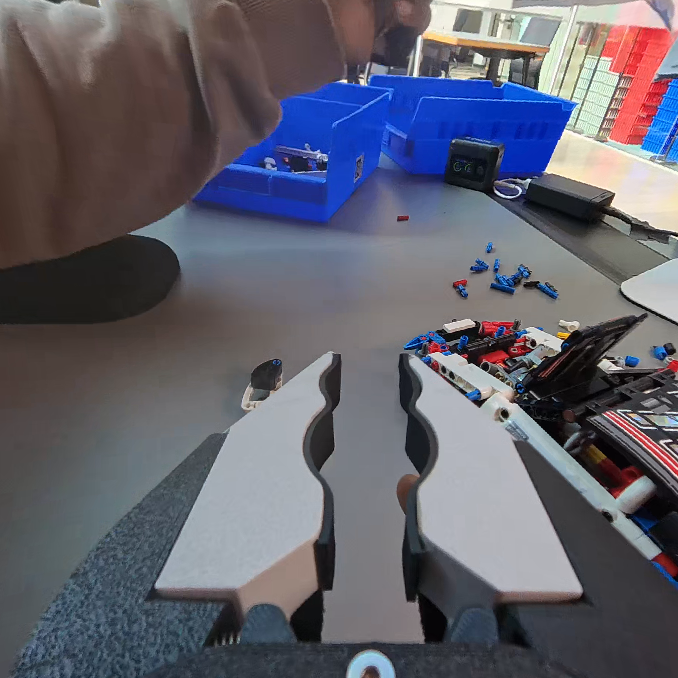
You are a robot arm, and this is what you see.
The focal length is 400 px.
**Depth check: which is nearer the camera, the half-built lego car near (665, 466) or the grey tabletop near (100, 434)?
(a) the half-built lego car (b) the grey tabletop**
a

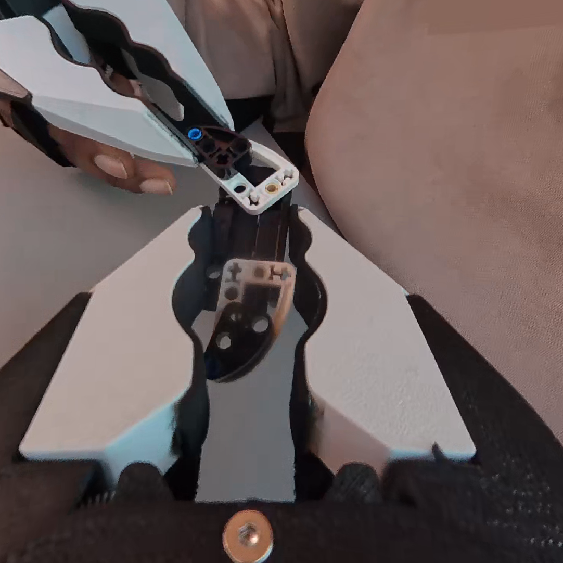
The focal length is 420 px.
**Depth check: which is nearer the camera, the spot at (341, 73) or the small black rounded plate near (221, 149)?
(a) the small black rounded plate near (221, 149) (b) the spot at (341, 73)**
a

